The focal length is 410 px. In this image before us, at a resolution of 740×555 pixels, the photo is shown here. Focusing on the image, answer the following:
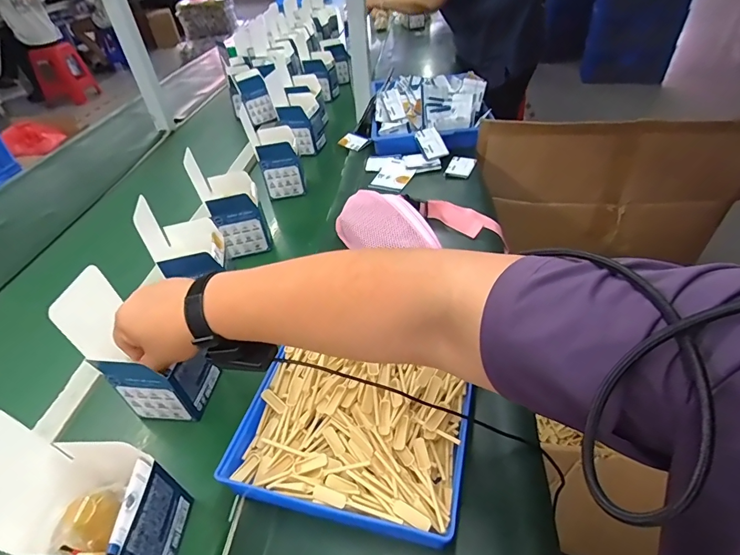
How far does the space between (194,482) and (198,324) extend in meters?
0.292

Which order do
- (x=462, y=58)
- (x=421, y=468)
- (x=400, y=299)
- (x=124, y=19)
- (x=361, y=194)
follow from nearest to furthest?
(x=400, y=299), (x=421, y=468), (x=361, y=194), (x=124, y=19), (x=462, y=58)

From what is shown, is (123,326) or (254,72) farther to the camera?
(254,72)

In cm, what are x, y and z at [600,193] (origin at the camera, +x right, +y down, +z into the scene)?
(53.2, -19.2, 96.9)

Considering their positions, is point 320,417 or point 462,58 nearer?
point 320,417

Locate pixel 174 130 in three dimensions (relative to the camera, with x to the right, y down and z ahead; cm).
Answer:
(-57.0, -42.7, 122.6)

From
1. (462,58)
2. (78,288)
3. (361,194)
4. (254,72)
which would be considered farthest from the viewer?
(462,58)

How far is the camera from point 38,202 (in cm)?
96.5

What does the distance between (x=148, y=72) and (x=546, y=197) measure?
1.069 metres

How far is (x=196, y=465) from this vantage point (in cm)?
54.1

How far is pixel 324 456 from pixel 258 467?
0.070 m

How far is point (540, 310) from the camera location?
24.5 centimetres

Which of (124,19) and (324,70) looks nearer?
(124,19)

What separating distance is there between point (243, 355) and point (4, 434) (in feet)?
0.621

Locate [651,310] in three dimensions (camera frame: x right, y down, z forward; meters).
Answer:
(0.143, 0.017, 0.210)

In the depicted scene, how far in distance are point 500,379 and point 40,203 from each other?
3.665 feet

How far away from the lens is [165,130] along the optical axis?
3.960 feet

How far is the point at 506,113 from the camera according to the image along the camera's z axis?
67.26 inches

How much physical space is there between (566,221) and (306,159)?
0.656 meters

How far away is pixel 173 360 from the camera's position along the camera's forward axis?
0.409 m

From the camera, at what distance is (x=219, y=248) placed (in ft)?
2.027

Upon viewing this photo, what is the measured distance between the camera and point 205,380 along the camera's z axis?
1.669ft

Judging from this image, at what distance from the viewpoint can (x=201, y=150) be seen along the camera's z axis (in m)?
1.274
